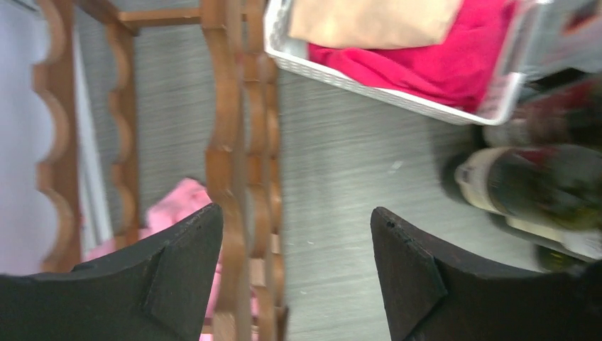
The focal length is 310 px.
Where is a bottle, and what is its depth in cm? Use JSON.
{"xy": [534, 184], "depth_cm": 24.4}
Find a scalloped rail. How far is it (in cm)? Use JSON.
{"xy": [53, 71], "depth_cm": 30.1}
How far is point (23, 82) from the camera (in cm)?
44.5
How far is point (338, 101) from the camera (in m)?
0.432
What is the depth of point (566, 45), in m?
0.292
